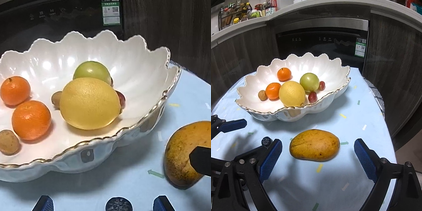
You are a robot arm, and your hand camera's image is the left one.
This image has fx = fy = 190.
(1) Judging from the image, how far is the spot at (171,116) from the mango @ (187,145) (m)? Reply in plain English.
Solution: It's about 0.079m.
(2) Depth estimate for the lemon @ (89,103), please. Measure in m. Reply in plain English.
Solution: I'd estimate 0.175m.
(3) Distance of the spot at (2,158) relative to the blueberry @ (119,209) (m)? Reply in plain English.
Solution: Best guess: 0.129m.
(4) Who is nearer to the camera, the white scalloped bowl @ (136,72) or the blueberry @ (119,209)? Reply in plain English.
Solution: The blueberry is in front.
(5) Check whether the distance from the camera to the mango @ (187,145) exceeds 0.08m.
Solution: Yes
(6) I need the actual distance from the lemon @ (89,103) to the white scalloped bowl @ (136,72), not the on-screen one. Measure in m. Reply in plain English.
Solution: About 0.116m.
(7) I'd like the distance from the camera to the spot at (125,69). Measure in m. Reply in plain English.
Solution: Roughly 0.282m from the viewpoint.
